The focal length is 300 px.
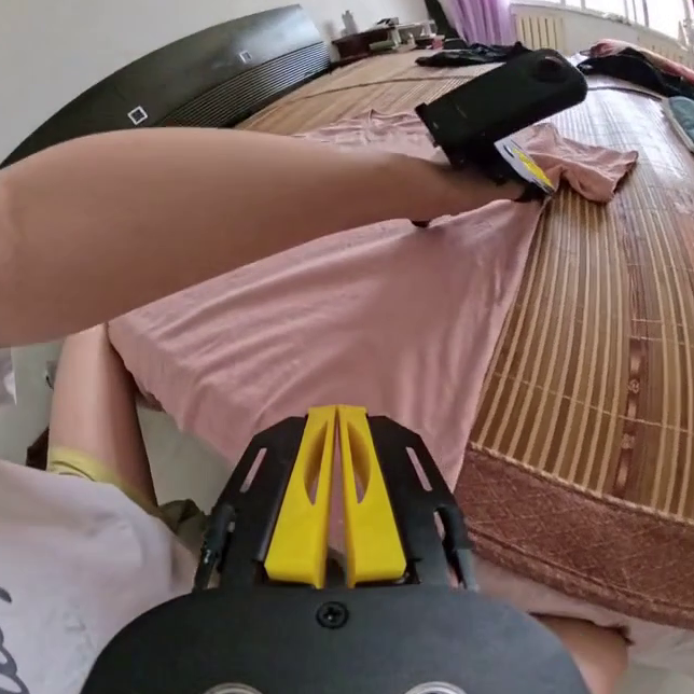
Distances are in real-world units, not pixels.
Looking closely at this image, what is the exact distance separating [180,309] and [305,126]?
685 millimetres

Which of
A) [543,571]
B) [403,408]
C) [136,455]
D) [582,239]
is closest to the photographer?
[543,571]

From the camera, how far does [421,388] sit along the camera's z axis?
23.7cm

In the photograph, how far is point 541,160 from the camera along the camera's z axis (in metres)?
0.34

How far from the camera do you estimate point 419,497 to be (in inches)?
2.82

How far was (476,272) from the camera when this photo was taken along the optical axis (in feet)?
0.94

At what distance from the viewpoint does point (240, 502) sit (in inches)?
2.69

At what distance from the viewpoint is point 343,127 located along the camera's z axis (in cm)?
63.8

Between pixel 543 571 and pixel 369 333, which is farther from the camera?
pixel 369 333

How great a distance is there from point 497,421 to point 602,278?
19.6cm

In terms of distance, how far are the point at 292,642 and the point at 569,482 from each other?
20.8 cm

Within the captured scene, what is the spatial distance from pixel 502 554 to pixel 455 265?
263mm

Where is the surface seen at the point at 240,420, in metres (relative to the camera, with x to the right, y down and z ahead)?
(-0.107, 0.073, 0.287)

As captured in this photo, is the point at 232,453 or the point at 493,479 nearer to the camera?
the point at 493,479

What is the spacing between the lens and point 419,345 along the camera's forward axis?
0.26 metres

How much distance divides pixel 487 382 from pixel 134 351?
51.7 centimetres

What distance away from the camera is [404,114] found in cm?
57.9

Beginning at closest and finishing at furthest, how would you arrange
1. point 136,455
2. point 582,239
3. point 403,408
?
point 403,408
point 582,239
point 136,455

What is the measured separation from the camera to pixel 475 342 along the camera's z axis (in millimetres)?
245

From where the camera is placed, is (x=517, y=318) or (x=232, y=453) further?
(x=232, y=453)

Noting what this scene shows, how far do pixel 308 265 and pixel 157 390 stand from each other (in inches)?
11.41

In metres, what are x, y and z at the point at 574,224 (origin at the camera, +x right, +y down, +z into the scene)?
(0.272, -0.151, 0.289)

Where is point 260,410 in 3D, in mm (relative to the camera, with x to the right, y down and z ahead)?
(-84, 60, 280)
